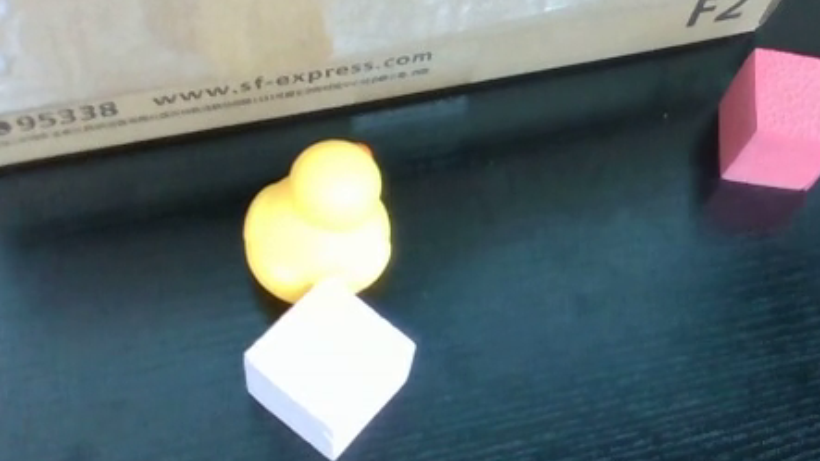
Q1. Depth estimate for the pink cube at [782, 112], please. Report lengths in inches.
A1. It's roughly 16.7 inches from the lens.

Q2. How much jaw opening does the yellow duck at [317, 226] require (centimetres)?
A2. Just about 4.6 centimetres.

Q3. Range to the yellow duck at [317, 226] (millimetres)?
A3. Approximately 362 millimetres.

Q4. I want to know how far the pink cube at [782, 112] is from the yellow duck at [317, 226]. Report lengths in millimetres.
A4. My estimate is 179 millimetres.

